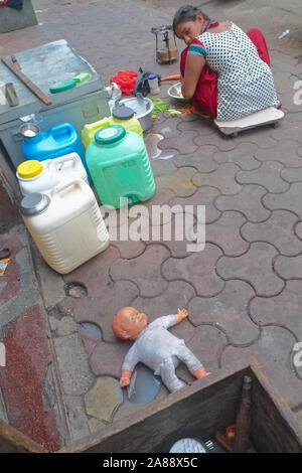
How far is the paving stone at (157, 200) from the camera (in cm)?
288.3
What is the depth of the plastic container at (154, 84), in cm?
416.8
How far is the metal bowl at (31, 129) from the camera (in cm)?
257.6
